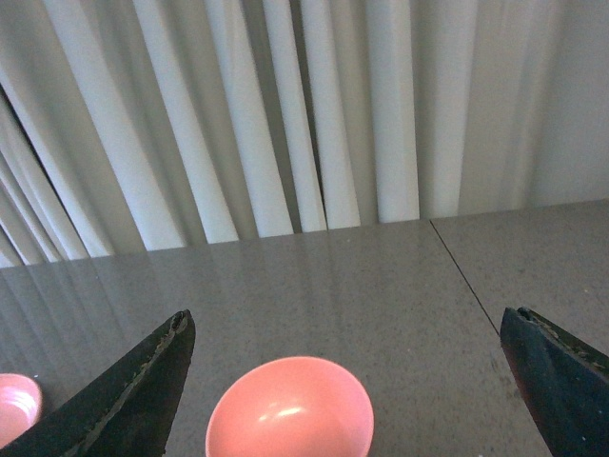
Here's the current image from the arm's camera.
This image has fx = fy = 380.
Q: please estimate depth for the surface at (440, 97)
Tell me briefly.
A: It's roughly 23.2 in from the lens.
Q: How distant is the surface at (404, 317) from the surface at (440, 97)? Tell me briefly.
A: roughly 13.8 in
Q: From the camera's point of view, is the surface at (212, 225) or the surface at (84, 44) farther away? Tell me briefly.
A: It's the surface at (212, 225).
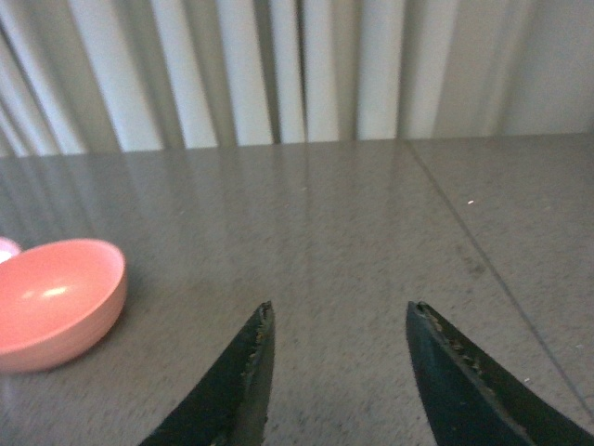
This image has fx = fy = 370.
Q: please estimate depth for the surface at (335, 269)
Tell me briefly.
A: It's roughly 15.3 in from the lens.
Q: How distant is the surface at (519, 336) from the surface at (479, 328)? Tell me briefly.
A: roughly 1.2 in
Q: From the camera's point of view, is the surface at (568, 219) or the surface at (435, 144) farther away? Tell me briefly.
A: It's the surface at (435, 144).
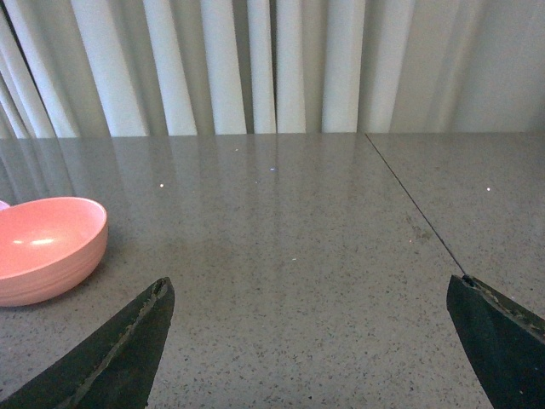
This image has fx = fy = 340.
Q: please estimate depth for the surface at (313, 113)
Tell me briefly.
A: It's roughly 28.3 in from the lens.
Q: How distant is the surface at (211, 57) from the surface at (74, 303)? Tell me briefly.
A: roughly 20.3 in
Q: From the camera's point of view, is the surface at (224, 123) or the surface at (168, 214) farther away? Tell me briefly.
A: It's the surface at (224, 123).
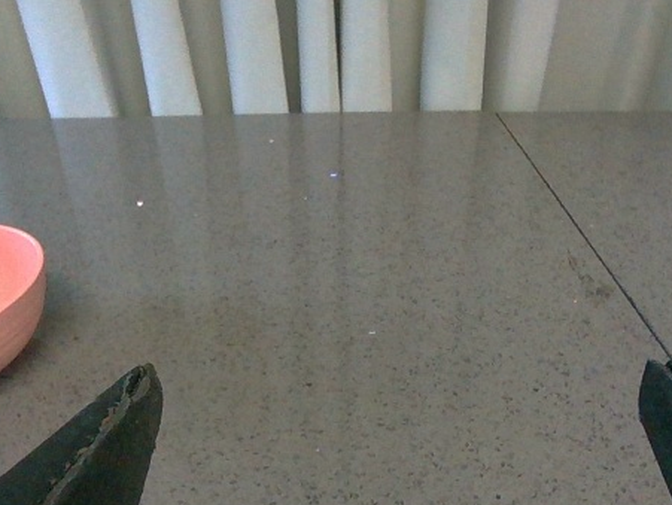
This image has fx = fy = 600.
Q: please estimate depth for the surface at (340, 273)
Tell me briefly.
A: It's roughly 16.3 in from the lens.
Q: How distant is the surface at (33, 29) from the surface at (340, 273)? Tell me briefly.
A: roughly 20.1 in
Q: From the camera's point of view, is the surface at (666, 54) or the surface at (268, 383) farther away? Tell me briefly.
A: It's the surface at (666, 54).
